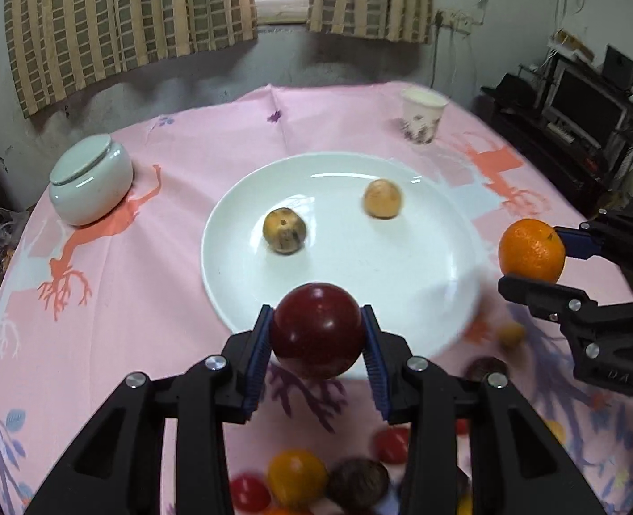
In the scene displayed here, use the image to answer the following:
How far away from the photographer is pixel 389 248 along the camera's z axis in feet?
0.843

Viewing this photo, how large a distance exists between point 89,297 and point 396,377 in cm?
28.9

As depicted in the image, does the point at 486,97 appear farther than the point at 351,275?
Yes

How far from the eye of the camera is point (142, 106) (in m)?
0.705

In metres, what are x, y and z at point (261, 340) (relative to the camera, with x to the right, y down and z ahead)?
(-0.020, 0.030, 0.095)

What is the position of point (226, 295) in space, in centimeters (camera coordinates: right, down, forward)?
(-7.0, 3.0, 20.4)

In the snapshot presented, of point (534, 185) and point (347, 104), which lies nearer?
point (534, 185)

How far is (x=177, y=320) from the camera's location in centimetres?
20.8

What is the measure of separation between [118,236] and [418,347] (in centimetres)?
32.6

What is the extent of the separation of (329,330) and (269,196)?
217 millimetres

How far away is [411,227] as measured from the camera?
0.274 m

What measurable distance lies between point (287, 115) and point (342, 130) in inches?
3.87

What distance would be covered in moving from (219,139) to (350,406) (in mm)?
383

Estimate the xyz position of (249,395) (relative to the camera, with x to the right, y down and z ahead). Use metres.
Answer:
(-0.020, 0.042, 0.073)

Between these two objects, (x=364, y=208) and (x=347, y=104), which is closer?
(x=364, y=208)

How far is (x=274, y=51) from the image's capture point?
2.373 feet

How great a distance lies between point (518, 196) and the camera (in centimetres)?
30.7

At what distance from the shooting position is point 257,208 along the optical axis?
0.902ft

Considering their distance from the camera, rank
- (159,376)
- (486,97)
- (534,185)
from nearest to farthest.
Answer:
1. (159,376)
2. (534,185)
3. (486,97)

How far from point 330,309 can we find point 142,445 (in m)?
0.076

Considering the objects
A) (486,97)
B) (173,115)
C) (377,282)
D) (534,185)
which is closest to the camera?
(377,282)

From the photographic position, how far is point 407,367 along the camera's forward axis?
77 mm

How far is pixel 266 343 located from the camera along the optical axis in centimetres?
10.1
